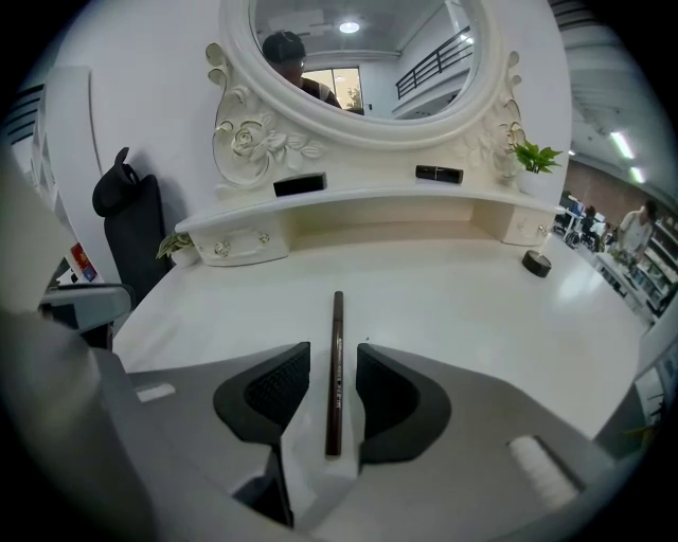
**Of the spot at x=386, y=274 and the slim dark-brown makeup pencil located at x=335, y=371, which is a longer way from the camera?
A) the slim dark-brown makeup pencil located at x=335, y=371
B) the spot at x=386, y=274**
B

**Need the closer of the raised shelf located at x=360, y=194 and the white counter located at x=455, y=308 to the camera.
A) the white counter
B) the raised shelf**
A

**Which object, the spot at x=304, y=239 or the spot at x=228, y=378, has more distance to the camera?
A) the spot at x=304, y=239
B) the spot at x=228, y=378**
A

